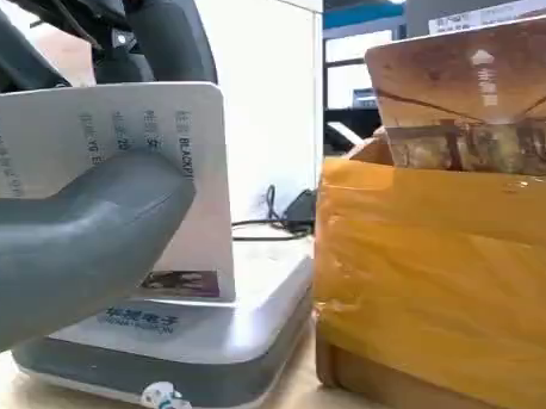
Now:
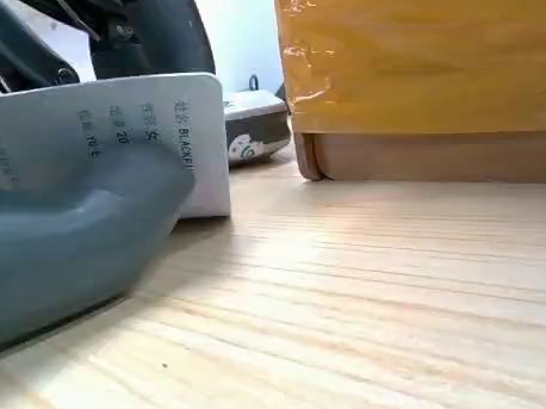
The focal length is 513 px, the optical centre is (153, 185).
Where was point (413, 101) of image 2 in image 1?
[440, 349]
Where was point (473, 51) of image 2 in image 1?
[506, 328]
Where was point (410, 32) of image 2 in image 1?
[447, 288]
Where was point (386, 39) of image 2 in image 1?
[423, 286]
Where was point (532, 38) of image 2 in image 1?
out of view
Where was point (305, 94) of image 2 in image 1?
[333, 303]
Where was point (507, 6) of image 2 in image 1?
[543, 301]
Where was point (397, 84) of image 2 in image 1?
[427, 328]
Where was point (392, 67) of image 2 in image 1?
[425, 312]
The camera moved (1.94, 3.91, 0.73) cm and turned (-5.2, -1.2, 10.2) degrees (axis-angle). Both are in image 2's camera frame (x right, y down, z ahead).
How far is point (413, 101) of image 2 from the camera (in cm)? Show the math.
Same point in image 1: (440, 349)
Lens distortion: small
Corrected for the turn = (440, 349) rotated by (5.2, 1.2, -10.2) degrees = (469, 248)
Parallax in y = 248 - 101 = 147 px
Pixels from centre = 248 - 185 = 63 px
Depth = (focal length * move down - pixels from centre * move ahead) / parallax = (513 * 3.91 - 63 * 0.73) / 147 = (2005.83 - 45.99) / 147 = 1959.84 / 147 = 13.3 cm
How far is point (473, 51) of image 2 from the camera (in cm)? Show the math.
Same point in image 1: (506, 328)
Lens distortion: too large to triangulate
Depth: about 11.8 cm
